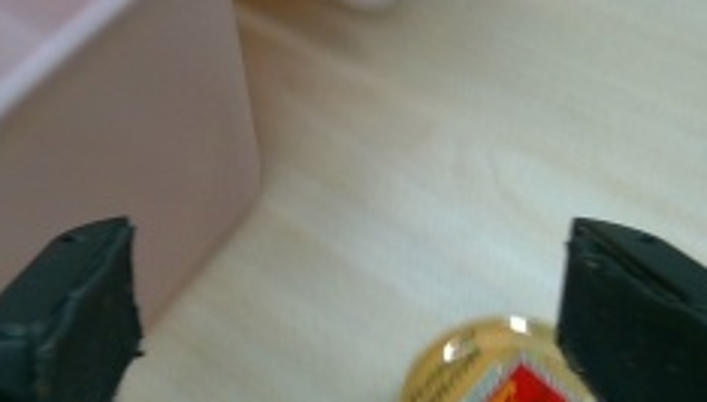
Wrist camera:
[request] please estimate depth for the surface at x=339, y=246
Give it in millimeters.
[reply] 243
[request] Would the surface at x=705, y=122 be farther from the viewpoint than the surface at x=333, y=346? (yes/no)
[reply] Yes
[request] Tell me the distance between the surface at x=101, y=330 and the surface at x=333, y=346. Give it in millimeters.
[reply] 161
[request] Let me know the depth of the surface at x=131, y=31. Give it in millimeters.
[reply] 134
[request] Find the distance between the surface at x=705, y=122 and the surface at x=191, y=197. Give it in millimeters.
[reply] 202
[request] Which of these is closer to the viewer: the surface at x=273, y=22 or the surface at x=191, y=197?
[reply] surface at x=191, y=197
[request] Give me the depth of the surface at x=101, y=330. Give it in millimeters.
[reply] 69
